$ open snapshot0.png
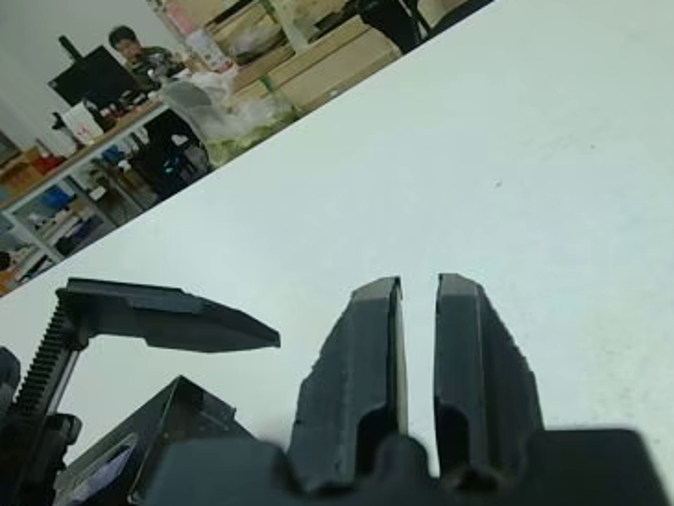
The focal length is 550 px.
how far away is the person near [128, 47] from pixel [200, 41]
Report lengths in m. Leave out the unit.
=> 0.75
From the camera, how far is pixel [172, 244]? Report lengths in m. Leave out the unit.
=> 0.58
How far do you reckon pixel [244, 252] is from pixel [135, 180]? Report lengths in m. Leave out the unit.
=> 4.55
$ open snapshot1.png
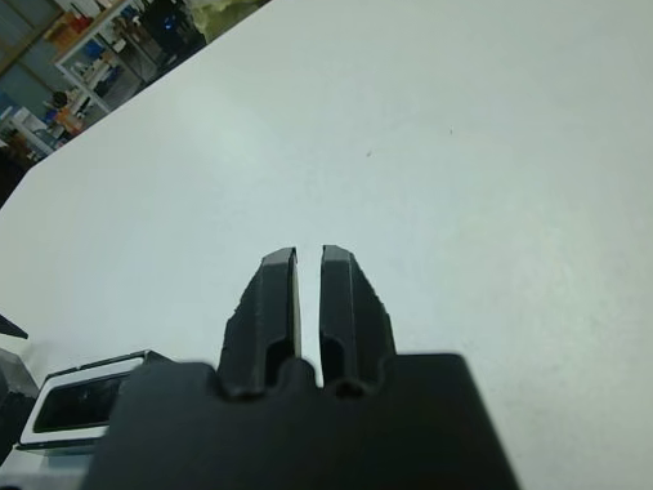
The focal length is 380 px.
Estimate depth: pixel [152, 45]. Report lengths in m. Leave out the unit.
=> 4.11
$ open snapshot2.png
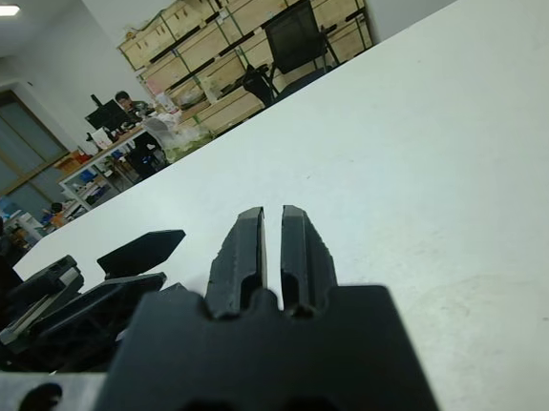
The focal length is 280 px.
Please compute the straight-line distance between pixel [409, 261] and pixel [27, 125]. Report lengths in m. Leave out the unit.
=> 6.33
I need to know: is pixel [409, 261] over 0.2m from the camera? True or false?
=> False.
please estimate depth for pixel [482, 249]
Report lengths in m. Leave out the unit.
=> 0.15
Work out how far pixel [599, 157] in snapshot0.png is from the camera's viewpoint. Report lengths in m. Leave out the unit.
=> 0.25
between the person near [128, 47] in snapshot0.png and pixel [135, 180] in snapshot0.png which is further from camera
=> pixel [135, 180] in snapshot0.png
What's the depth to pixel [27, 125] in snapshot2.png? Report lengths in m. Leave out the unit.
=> 4.71
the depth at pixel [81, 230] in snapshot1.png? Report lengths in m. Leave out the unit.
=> 0.44
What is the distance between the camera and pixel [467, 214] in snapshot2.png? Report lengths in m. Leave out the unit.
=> 0.17
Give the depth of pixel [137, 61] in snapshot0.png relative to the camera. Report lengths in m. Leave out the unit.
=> 3.66
